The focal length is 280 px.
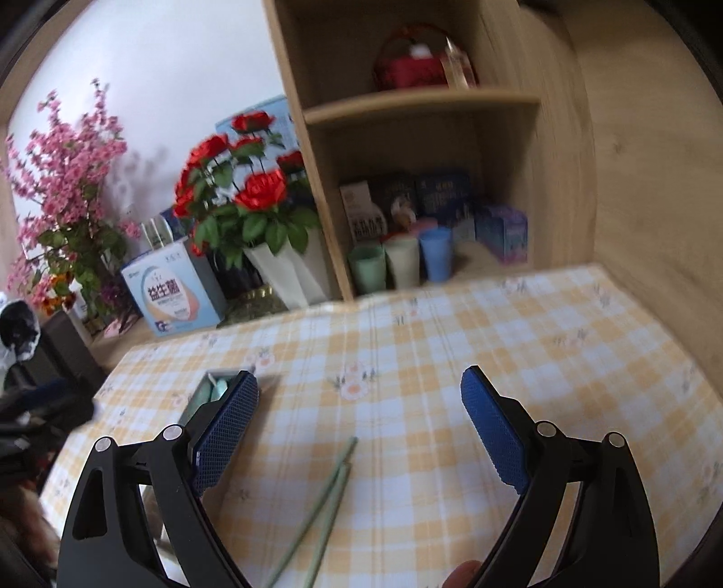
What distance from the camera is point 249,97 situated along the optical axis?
0.612 m

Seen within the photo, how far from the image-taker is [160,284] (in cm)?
60.1

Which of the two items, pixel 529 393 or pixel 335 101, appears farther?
pixel 335 101

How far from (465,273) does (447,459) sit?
0.440 meters

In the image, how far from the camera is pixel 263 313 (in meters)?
0.650

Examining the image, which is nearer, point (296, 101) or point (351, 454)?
point (351, 454)

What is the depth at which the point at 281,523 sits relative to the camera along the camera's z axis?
0.202 meters

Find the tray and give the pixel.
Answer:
(203, 398)

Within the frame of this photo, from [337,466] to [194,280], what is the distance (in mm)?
555

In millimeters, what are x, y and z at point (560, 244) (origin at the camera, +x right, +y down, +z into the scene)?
(404, -111, 438)

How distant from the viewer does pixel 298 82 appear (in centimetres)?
34.4

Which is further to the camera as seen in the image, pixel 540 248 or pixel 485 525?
pixel 540 248

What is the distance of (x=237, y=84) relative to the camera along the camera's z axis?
0.586 meters

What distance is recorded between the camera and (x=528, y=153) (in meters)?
0.422

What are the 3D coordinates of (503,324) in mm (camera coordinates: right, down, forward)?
(223, 37, 383)

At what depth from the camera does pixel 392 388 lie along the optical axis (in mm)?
338

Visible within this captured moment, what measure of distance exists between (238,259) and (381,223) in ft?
1.154

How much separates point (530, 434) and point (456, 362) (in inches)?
11.62
